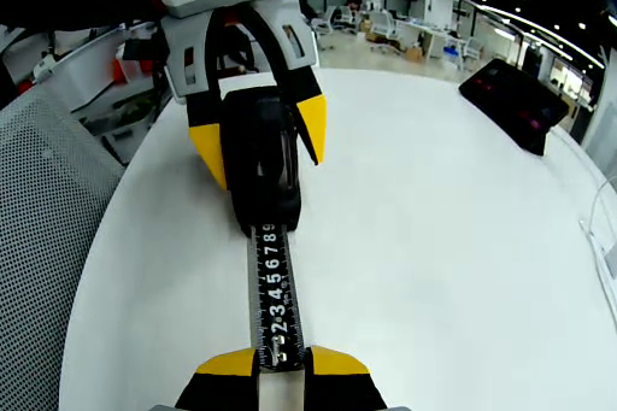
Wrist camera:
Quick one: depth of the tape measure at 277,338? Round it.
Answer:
Around 5 inches
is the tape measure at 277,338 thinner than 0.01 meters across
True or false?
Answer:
False
